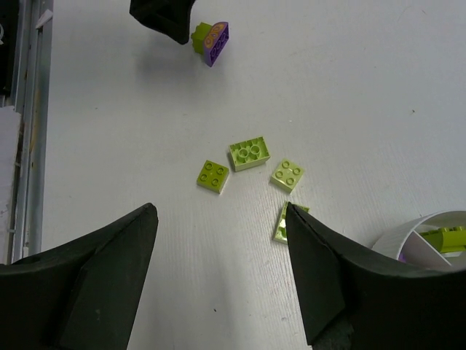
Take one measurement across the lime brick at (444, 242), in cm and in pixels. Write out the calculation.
Physical size: about 2.6 cm
Opposite edges: (442, 227), (446, 253)
Apparent size = sqrt((446 - 442)^2 + (253 - 227)^2) = 26 px
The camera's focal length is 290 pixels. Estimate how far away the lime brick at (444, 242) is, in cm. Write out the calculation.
Distance from the camera = focal length * physical size / apparent size = 290 * 2.6 / 26 = 29.0 cm
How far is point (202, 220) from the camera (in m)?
0.365
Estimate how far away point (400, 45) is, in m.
0.447
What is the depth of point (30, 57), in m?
0.465
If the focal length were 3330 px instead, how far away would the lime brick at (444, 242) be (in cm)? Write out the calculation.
Distance from the camera = focal length * physical size / apparent size = 3330 * 2.6 / 26 = 333.0 cm
